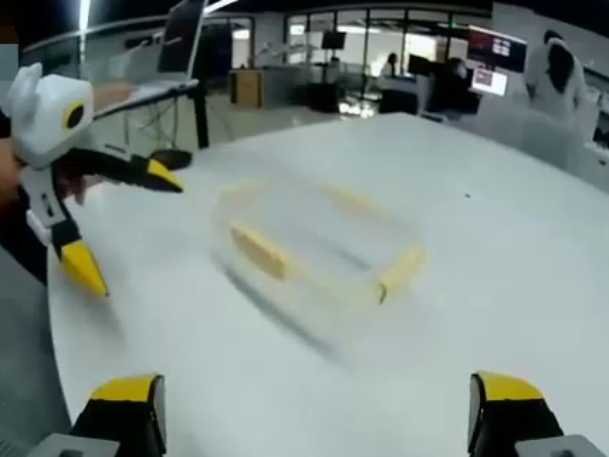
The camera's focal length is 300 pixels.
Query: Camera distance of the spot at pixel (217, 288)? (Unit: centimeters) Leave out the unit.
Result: 27.0
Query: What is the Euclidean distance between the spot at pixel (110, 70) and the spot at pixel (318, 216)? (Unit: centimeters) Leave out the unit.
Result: 562.8
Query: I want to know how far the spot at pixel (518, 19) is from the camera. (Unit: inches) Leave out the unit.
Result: 122.5
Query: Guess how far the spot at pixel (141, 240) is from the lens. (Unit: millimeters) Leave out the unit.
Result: 332
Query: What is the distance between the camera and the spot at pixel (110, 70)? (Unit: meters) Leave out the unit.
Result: 3.904
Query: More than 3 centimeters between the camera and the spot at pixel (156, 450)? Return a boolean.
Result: True
